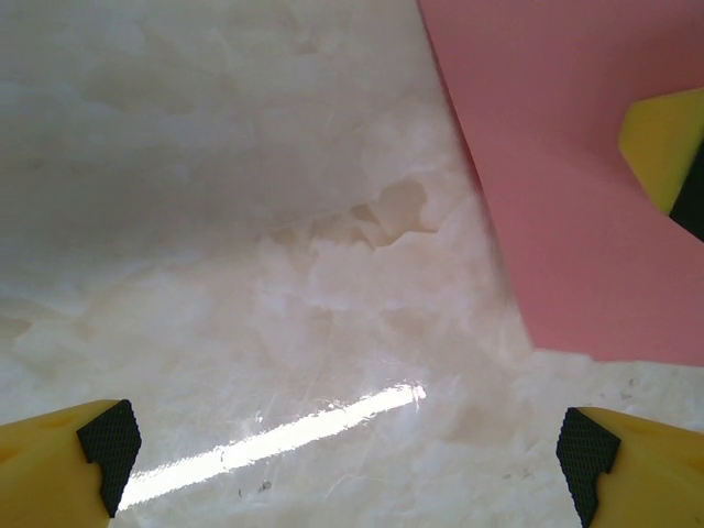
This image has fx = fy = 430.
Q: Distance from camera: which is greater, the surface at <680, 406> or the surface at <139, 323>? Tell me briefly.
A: Farther: the surface at <680, 406>
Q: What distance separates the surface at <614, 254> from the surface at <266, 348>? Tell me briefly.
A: Around 14.3 cm.
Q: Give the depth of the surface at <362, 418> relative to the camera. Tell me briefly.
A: 19.5 cm.
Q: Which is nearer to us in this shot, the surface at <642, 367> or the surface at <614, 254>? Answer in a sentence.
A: It's the surface at <614, 254>.
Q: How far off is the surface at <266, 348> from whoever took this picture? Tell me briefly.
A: About 17.4 cm from the camera.
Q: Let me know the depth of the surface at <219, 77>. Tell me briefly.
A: 16.0 cm or so.
